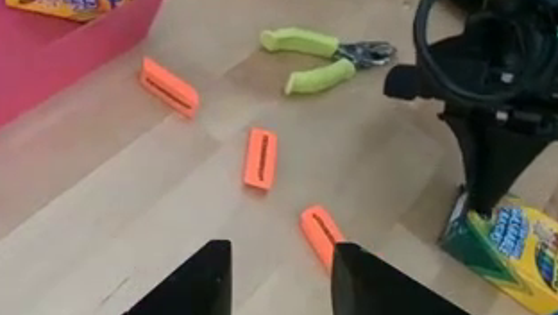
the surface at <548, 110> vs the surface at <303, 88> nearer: The surface at <548, 110>
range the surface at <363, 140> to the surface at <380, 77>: 8 cm
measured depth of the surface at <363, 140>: 51 cm
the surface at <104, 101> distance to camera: 44 cm
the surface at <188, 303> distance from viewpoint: 8 cm
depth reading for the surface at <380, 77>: 56 cm
